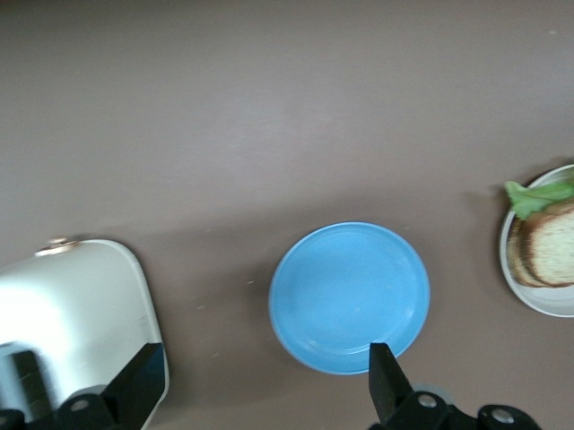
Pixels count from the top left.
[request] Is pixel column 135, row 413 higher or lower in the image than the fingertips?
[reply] Lower.
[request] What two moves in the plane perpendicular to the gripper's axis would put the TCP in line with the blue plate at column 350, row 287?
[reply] Right: 8.8 cm, down: 5.1 cm.
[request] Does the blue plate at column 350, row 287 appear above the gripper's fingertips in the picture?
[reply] Yes.
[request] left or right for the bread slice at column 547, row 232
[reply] Right.
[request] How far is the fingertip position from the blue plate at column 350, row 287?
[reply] About 29.9 cm.
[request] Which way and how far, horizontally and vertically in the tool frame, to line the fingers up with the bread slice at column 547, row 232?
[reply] Right: 30.8 cm, up: 2.6 cm.
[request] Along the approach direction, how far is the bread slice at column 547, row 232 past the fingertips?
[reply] About 23.7 cm.
